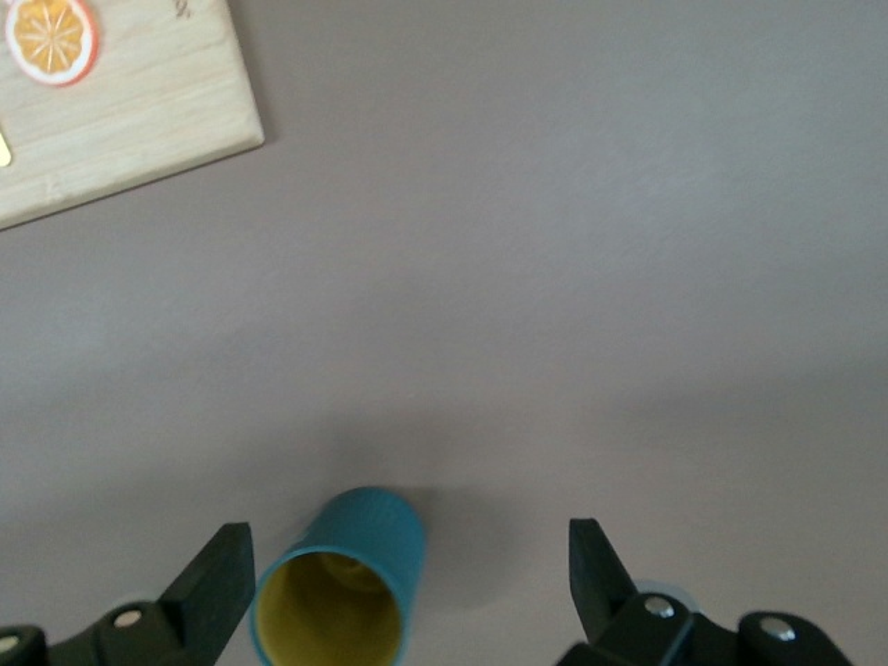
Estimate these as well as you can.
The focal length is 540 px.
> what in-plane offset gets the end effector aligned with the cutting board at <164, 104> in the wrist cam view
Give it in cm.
Left 16.7 cm, up 18.4 cm.
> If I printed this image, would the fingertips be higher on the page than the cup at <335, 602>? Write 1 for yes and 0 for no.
1.
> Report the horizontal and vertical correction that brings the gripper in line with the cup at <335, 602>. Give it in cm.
Left 5.6 cm, down 12.0 cm.
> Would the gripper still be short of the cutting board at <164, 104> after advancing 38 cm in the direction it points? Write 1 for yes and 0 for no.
0
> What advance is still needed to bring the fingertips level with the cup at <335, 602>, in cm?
14.7 cm.
